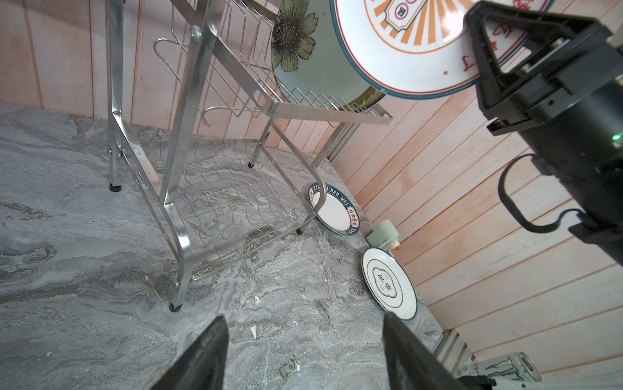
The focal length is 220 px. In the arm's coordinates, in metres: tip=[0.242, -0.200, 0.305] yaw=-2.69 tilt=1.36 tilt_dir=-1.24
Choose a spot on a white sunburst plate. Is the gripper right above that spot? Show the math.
White sunburst plate: at (405, 44)
Spot straight below the gripper: below the picture
Error right in the picture ≈ 0.048 m
Error up in the picture ≈ 0.207 m
Picture right, in the arm's axes = (cos(yaw), sin(yaw)) = (cos(-2.69), sin(-2.69)) = (-0.900, -0.436)
Picture up, in the arm's axes = (-sin(yaw), cos(yaw)) = (0.436, -0.900)
Move = error right * picture right + error up * picture up = 0.048 * (-0.900, -0.436) + 0.207 * (0.436, -0.900) = (0.047, -0.207) m
Target = tip + move = (0.242, -0.200) + (0.047, -0.207) = (0.289, -0.407) m
Length of the move = sqrt(0.047^2 + (-0.207)^2) = 0.212 m
Lined up (within 0.02 m)? 0.212 >= 0.02, so no
